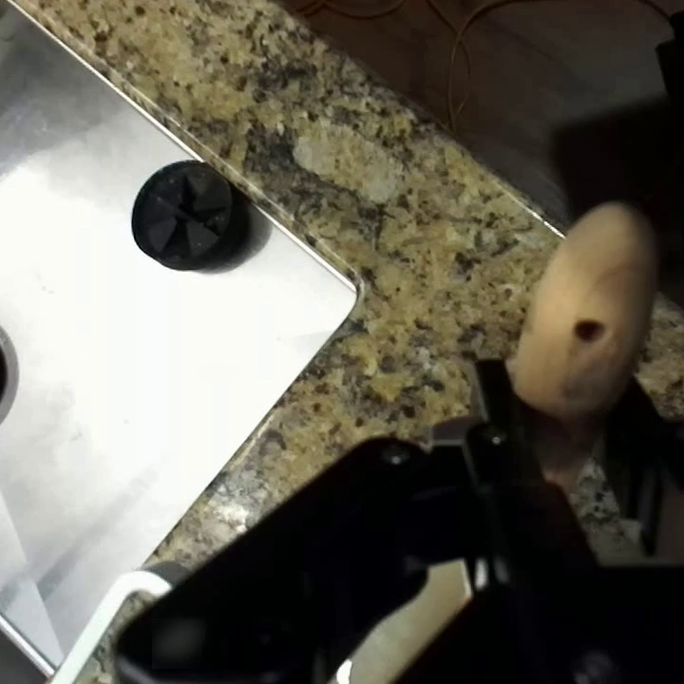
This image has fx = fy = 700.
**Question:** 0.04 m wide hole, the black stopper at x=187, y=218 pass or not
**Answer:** Nope

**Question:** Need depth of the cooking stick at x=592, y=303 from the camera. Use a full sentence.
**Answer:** From the lens, the cooking stick at x=592, y=303 is about 0.131 m away.

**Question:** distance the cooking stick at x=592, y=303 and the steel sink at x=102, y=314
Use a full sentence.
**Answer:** Going straight from the cooking stick at x=592, y=303 to the steel sink at x=102, y=314 covers 0.513 m.

